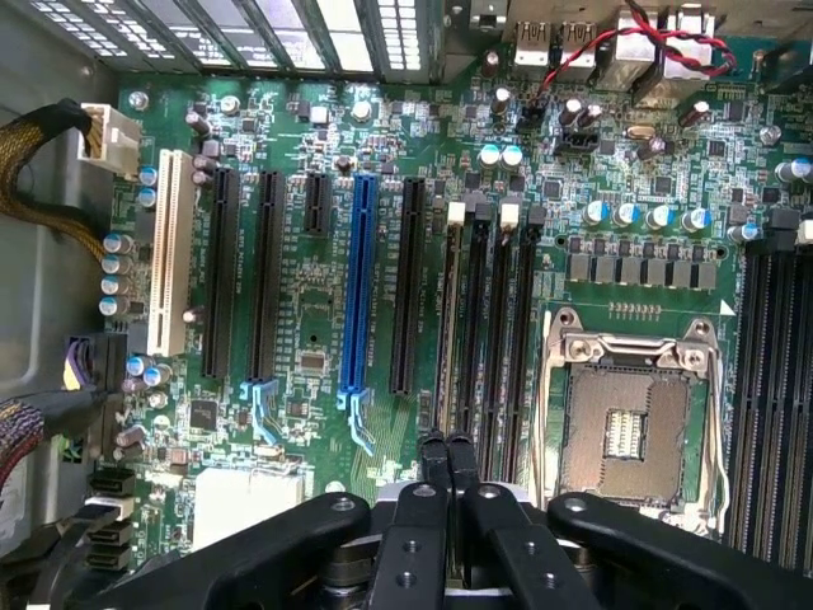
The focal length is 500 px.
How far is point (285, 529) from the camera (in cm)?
9.1
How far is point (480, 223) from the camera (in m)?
0.198
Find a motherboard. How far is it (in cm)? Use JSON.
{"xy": [362, 266], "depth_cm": 21.0}
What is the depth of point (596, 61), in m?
0.201
